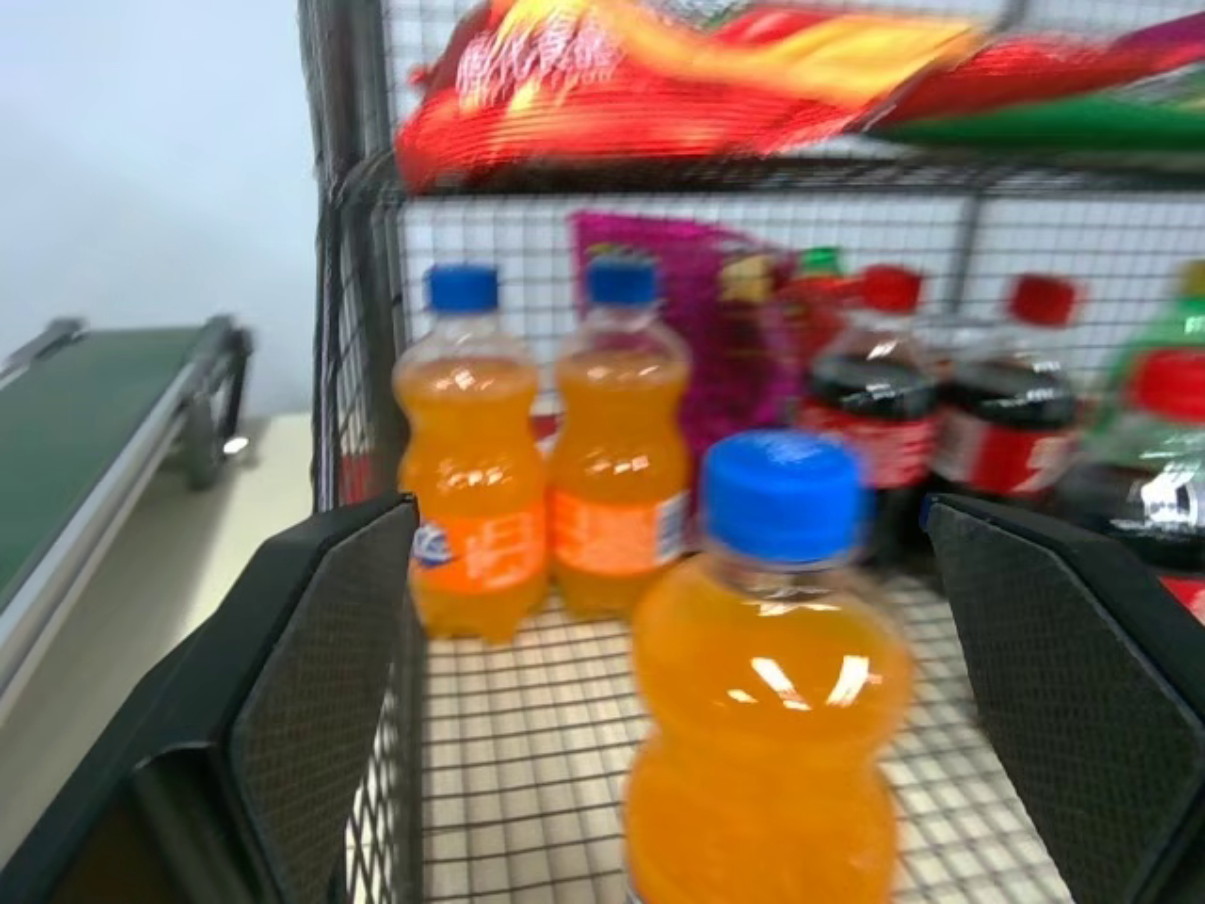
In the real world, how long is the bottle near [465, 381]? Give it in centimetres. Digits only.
16.5

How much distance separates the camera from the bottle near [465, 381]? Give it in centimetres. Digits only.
29.9

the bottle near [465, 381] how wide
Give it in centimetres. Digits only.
5.8

